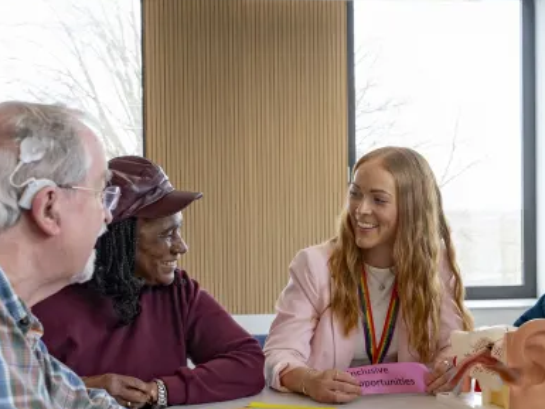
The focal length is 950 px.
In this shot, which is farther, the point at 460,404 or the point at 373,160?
the point at 373,160

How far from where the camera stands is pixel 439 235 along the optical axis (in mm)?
2855

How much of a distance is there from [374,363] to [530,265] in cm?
482

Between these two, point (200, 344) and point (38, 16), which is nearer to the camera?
point (200, 344)

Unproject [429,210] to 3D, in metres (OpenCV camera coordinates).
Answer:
(0.47, 0.02, 2.84)

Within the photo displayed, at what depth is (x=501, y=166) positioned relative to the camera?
7.26 metres

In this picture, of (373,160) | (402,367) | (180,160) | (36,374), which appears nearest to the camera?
(36,374)

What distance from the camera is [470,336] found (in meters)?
2.26

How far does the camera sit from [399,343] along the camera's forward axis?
109 inches

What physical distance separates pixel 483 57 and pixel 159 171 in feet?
16.7

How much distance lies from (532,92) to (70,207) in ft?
20.5

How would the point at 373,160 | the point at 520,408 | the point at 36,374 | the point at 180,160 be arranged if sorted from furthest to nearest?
the point at 180,160, the point at 373,160, the point at 520,408, the point at 36,374

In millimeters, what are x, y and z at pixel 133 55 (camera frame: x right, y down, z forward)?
(-996, -1082, 7222)

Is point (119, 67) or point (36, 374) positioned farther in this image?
point (119, 67)

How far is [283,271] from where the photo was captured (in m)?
6.92

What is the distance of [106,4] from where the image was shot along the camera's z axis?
23.7 feet

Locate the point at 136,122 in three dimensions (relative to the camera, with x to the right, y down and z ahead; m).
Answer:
(-0.98, -0.60, 7.22)

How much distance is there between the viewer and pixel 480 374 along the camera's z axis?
2.14 meters

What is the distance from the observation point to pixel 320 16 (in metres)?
6.97

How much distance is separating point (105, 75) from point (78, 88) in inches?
8.6

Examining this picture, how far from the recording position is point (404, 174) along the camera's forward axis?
2846 mm

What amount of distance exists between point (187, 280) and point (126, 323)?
240 millimetres

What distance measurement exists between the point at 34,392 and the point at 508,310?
600 centimetres
